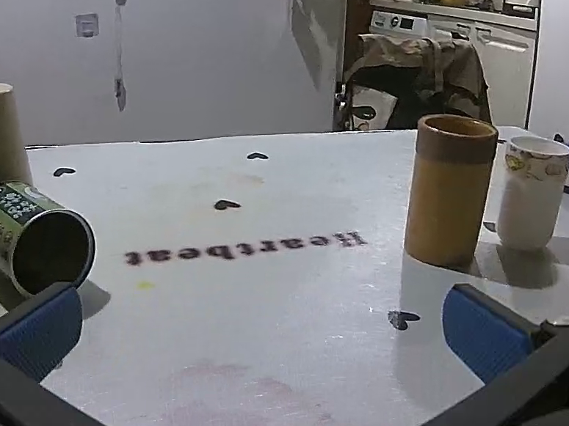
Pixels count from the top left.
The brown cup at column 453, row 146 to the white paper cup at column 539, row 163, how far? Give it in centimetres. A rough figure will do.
Measured in 3D, the distance from the brown cup at column 453, row 146 to the white paper cup at column 539, row 163 is 9 cm.
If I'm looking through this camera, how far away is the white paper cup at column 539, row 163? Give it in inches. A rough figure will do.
The range from the camera to the white paper cup at column 539, row 163 is 17 in.
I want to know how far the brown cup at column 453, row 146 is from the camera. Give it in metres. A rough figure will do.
The brown cup at column 453, row 146 has a depth from the camera of 0.42 m.
